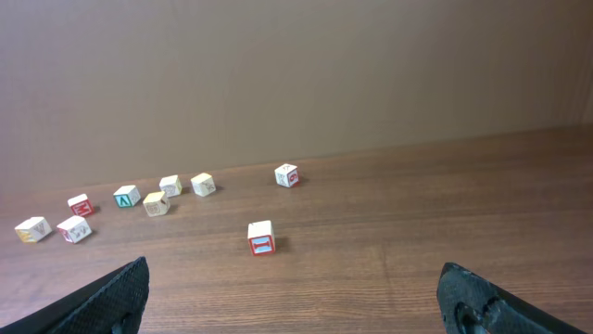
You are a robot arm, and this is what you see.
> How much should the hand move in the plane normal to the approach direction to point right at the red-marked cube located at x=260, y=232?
Left 1.7 inches, then down 6.5 inches.
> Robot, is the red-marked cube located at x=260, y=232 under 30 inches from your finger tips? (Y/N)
Y.
